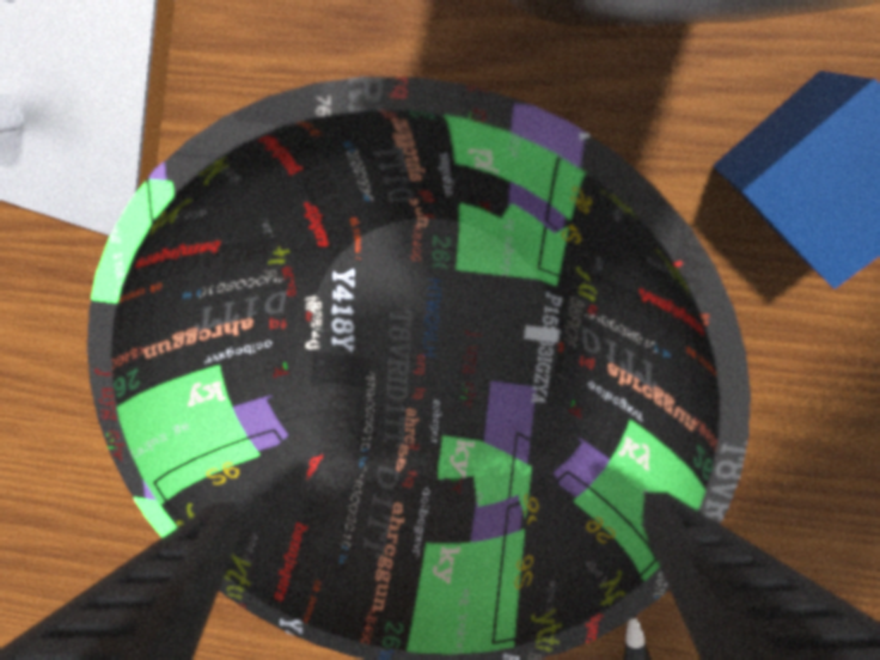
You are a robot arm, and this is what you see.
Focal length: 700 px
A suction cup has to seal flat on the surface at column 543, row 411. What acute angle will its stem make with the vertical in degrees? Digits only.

44

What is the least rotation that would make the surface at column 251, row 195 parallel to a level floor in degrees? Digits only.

58

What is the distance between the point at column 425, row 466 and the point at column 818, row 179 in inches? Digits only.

4.3

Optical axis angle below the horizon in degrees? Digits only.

65

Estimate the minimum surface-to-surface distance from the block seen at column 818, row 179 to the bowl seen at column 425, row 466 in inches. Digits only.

0.7

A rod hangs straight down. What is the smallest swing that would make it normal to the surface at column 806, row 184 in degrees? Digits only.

0

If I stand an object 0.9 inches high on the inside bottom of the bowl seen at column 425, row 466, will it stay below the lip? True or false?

true

